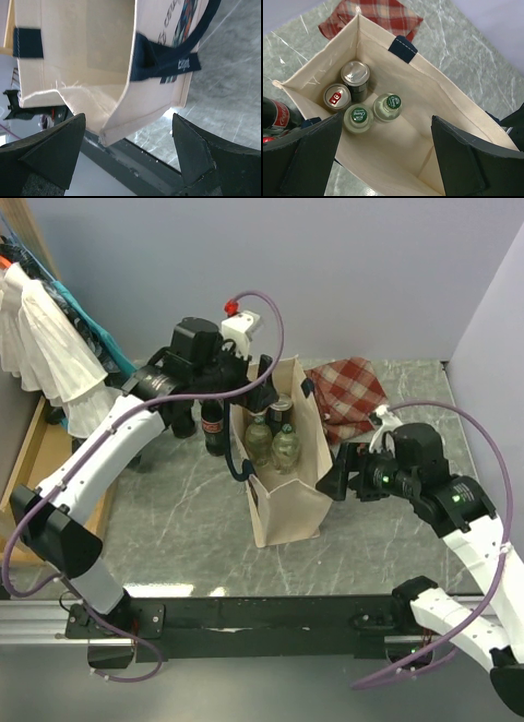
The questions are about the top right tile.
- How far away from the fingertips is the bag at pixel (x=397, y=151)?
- around 31.8 cm
